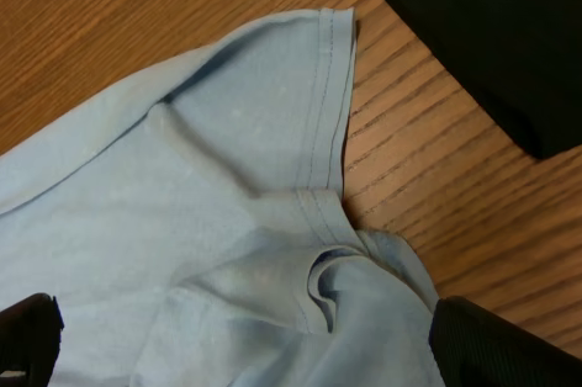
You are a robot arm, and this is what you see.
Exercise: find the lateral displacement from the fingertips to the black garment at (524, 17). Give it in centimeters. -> 11.4 cm right.
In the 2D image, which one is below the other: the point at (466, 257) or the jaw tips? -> The jaw tips.
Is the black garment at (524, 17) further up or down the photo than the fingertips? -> Up.
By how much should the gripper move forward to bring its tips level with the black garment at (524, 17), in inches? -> Approximately 4.1 in.
